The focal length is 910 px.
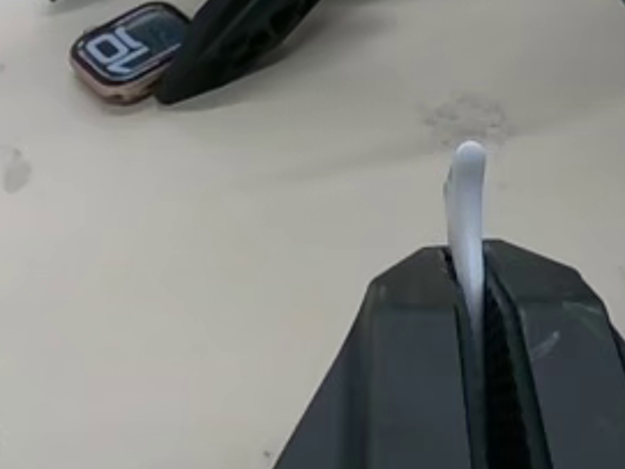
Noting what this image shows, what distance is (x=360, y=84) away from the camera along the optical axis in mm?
299

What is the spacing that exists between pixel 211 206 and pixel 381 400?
203 mm

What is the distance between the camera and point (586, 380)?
70mm

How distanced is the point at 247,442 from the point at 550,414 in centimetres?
15.4

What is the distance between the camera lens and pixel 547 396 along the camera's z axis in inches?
2.71

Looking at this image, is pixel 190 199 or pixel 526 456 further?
pixel 190 199

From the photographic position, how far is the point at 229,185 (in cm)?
27.2

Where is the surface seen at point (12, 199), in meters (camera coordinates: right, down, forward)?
(-0.088, -0.011, 0.277)

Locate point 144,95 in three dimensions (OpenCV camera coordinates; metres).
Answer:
(-0.055, -0.046, 0.301)

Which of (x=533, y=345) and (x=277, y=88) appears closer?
(x=533, y=345)

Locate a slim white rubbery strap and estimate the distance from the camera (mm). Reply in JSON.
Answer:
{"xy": [464, 209], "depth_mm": 97}

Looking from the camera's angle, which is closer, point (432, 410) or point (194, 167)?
point (432, 410)

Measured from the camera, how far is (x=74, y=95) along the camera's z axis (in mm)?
308

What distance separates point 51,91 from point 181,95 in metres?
0.046

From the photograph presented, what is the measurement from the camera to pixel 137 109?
0.300 m

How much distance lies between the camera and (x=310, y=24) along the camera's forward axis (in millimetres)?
324

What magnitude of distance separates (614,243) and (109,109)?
0.542ft

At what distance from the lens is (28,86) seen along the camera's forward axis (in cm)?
31.4
